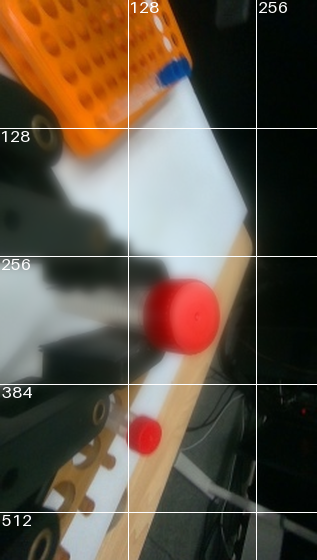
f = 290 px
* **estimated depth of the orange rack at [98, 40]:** 273 mm.
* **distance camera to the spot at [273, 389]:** 1666 mm.
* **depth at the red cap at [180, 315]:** 81 mm.
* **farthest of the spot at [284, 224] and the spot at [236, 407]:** The spot at [236, 407].
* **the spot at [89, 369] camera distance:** 78 mm.
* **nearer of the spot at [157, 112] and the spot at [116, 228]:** The spot at [116, 228].
